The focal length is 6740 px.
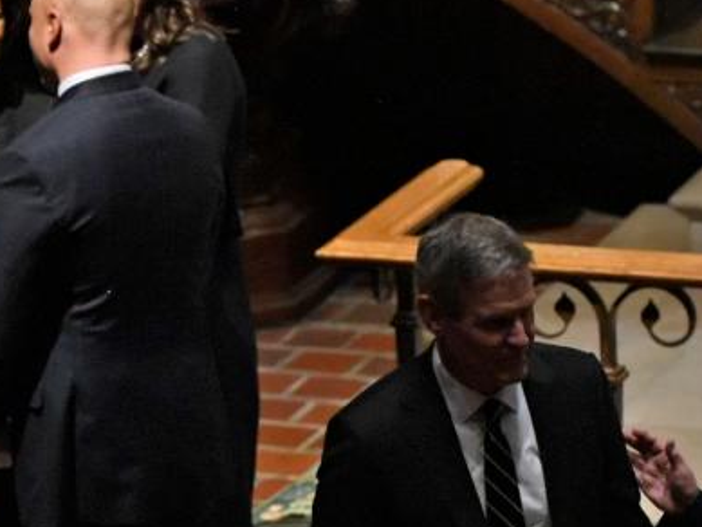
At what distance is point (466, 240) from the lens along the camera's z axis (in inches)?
344

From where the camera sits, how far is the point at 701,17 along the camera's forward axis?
18337 millimetres

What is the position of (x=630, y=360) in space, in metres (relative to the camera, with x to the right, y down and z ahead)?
(0.64, 0.22, 15.42)

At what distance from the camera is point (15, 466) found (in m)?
11.1

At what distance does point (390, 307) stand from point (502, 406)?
334 inches

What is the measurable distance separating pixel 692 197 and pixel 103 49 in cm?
619

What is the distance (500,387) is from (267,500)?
482 centimetres

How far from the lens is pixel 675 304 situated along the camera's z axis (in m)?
16.0

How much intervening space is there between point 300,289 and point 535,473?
27.7 feet

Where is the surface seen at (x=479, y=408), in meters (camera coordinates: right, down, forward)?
(0.17, 0.20, 9.08)

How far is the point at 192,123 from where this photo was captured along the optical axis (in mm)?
10725

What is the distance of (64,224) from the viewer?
10535mm

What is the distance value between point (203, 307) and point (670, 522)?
6.65 feet

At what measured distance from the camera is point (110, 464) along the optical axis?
10881mm

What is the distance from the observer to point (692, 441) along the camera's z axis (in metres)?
14.3

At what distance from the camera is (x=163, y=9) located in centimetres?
1128

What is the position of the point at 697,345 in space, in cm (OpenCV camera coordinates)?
(80, 19, 1557)
